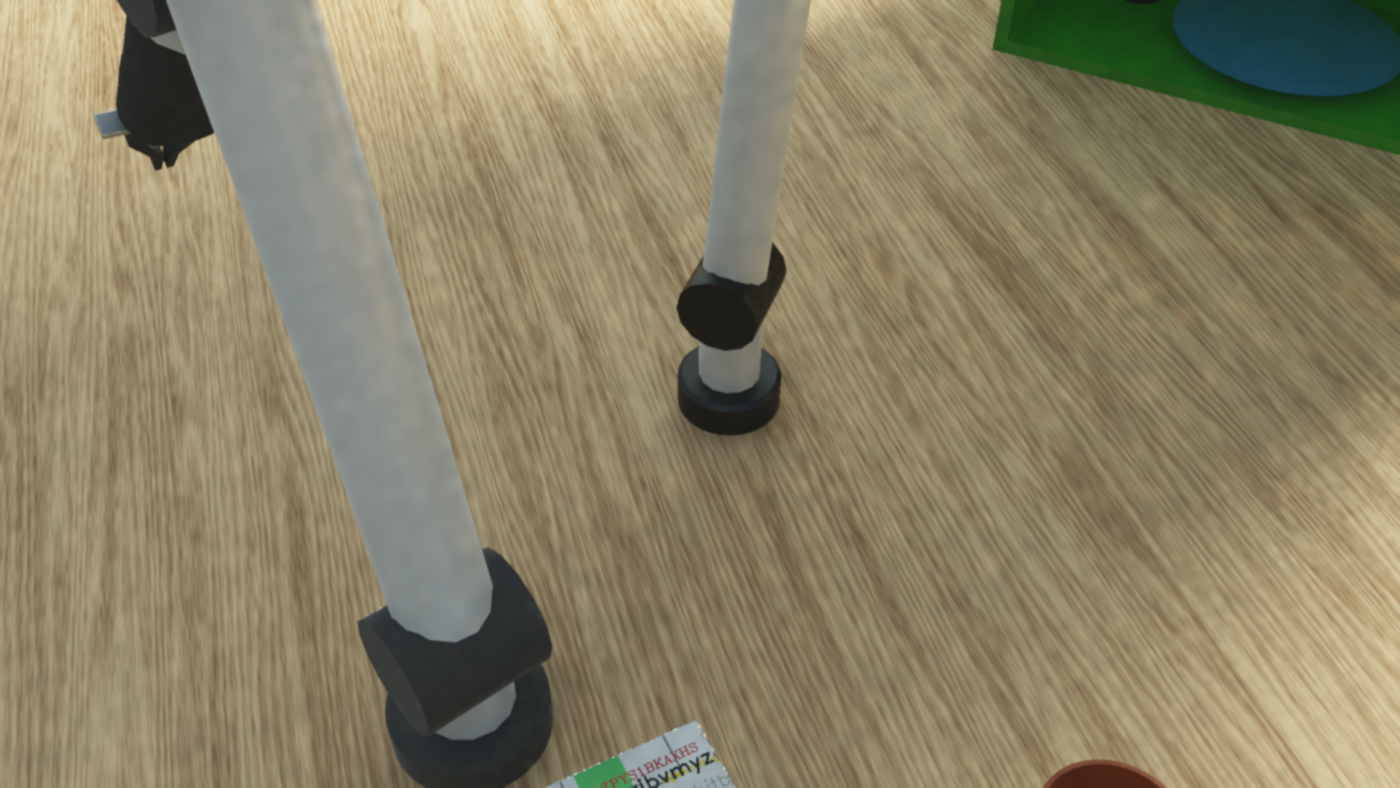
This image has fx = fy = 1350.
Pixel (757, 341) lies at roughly 1.061 m from the camera.
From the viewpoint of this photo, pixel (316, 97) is 0.613 m away.
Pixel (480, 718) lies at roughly 0.851 m from the camera.
